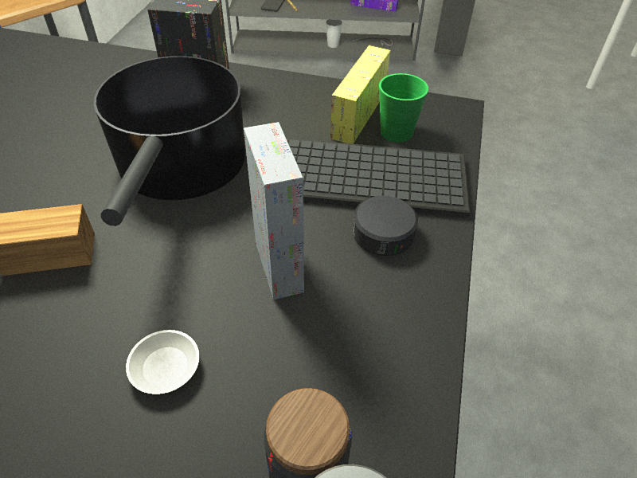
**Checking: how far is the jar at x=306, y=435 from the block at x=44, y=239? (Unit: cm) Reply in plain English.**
Somewhere around 41.2cm.

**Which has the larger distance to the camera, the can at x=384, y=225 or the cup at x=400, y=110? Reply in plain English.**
Probably the cup.

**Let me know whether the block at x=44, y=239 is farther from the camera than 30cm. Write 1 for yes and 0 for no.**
1

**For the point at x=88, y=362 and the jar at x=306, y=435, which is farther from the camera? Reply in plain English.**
The point at x=88, y=362 is the more distant one.

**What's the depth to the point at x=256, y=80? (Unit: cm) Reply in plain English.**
98.3cm or so.

